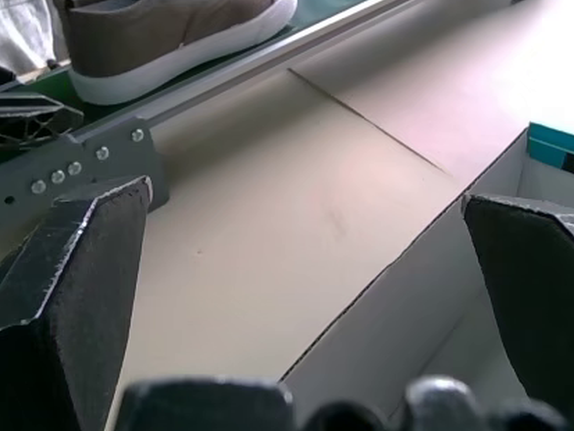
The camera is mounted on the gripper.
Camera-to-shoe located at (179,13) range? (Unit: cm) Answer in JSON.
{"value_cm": 29}
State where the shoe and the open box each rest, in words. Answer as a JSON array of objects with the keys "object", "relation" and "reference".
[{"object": "shoe", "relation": "on", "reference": "green surface beside the metal rail"}, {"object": "open box", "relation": "on", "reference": "pale tabletop"}]
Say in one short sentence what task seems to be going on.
The gripper seems to be packing a shoe into an open box.
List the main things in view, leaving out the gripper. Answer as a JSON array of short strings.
["brown shoe with a white sole", "open box with a teal edge", "pale tabletop", "metal rail", "dark bracket with bolts"]
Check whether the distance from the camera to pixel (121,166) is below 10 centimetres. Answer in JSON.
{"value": false}
